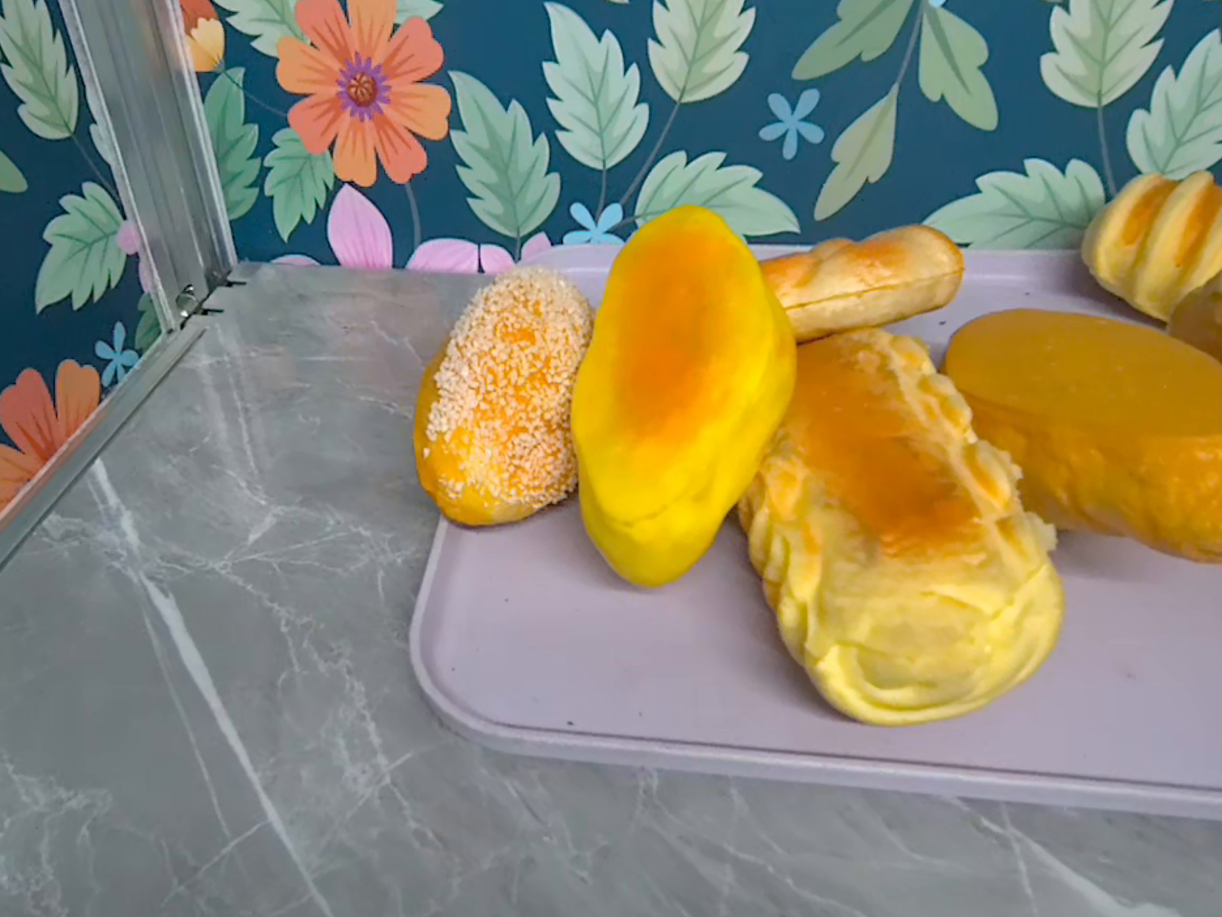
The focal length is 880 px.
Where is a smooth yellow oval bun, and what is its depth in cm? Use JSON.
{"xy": [676, 389], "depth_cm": 25.3}
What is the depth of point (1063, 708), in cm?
23.1
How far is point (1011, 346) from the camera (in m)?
0.278
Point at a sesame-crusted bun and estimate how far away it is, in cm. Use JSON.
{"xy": [505, 417], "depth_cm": 28.1}
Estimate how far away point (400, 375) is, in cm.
37.2
